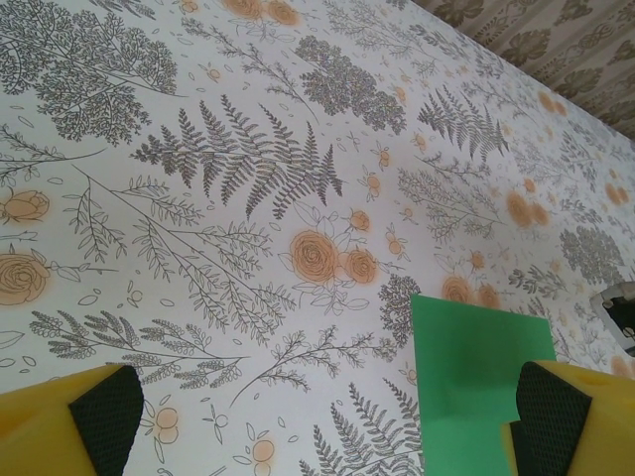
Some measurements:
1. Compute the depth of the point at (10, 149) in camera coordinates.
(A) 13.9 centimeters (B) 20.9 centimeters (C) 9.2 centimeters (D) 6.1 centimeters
(B) 20.9 centimeters
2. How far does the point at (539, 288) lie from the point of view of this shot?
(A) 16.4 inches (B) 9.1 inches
(A) 16.4 inches
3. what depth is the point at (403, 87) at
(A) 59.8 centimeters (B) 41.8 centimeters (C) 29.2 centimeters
(B) 41.8 centimeters
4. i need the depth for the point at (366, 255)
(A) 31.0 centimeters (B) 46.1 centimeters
(A) 31.0 centimeters
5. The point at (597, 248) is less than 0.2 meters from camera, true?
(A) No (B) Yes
(A) No
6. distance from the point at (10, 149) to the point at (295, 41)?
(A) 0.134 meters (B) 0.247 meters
(B) 0.247 meters
